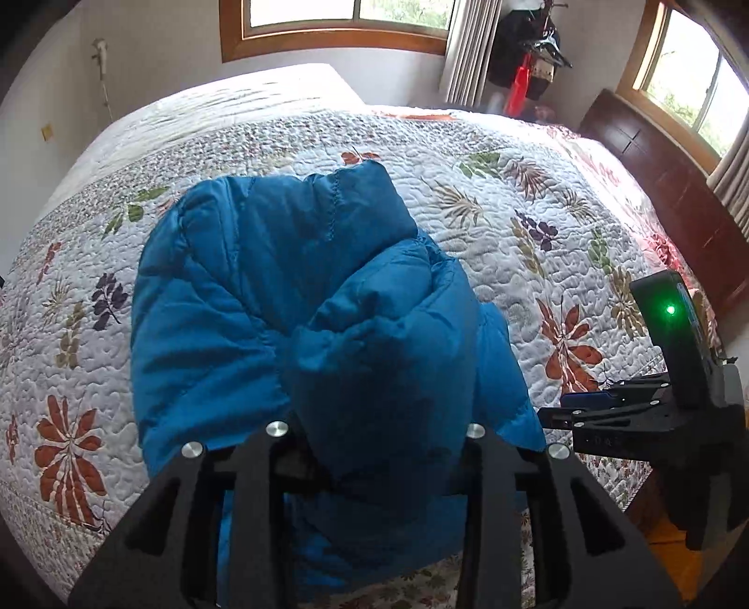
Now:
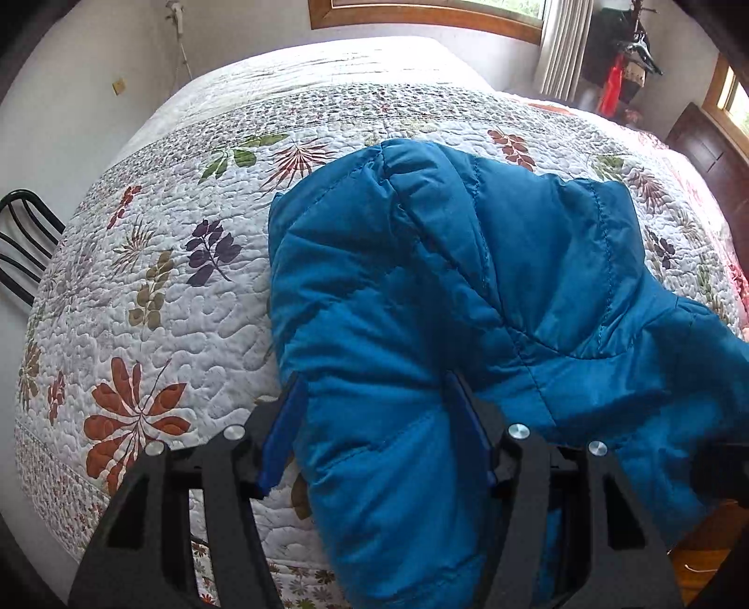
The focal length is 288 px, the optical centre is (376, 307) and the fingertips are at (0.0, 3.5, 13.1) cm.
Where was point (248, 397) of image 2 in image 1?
[133, 413]
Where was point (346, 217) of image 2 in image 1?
[157, 251]
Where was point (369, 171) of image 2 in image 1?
[174, 213]
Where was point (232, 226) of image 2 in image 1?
[122, 276]
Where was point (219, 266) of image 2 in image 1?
[113, 312]
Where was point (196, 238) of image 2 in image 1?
[99, 290]
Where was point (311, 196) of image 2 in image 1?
[151, 240]
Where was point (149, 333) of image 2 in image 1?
[71, 372]
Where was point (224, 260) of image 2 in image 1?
[117, 307]
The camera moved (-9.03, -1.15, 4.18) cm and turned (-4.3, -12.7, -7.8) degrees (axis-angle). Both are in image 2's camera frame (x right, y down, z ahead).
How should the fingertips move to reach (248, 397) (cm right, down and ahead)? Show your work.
Same point in image 1: (133, 413)
Lens distortion: too large to triangulate
Depth ≈ 18.2 cm
Right of the camera ≈ -9.0 cm
Down from the camera ≈ 6.3 cm
From the fingertips = (right, down, depth) − fingertips = (-9.0, 6.3, 18.2) − (0.0, 3.5, 13.1) = (-9.0, 2.8, 5.1) cm
Would closing now pinch that exact spot? no
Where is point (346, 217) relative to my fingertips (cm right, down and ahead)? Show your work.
Same point in image 1: (157, 251)
Lens distortion: too large to triangulate
Depth ≈ 13.6 cm
Right of the camera ≈ -1.5 cm
Down from the camera ≈ -4.4 cm
From the fingertips = (right, down, depth) − fingertips = (-1.5, -4.4, 13.6) − (0.0, 3.5, 13.1) = (-1.5, -7.9, 0.5) cm
Would closing now pinch that exact spot? no
